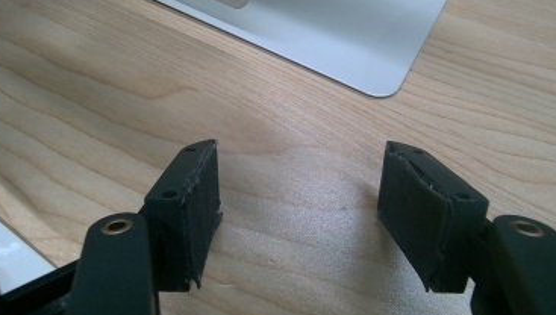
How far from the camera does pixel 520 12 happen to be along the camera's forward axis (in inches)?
6.22

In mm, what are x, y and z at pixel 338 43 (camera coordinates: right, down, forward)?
(26, -50, 144)

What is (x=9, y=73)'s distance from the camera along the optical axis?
13.4cm

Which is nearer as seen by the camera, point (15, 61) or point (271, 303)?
point (271, 303)

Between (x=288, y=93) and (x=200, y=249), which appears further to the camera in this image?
(x=288, y=93)

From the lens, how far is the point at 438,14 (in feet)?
0.51

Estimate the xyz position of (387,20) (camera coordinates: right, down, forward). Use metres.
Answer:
(0.050, -0.063, 0.152)

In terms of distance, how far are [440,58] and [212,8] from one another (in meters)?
0.10

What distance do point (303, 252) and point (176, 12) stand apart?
0.404 ft

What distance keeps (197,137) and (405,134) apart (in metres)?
0.08

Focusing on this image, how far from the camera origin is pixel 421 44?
145 millimetres

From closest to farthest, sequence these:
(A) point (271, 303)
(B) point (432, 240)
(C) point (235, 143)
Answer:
(B) point (432, 240), (A) point (271, 303), (C) point (235, 143)

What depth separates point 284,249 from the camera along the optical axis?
10.1 centimetres

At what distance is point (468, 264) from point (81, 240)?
0.11 metres

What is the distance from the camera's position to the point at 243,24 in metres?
0.15

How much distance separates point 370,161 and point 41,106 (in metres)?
0.13

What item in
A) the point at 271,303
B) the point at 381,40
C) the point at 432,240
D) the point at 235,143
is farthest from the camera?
the point at 381,40

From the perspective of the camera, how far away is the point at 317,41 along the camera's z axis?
0.14 metres

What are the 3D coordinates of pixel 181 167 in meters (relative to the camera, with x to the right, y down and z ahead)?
(-0.023, 0.002, 0.078)

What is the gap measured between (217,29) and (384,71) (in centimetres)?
7.6

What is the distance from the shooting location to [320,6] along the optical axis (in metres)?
0.15

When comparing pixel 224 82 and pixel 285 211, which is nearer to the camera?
pixel 285 211

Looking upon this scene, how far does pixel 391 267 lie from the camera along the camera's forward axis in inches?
3.91
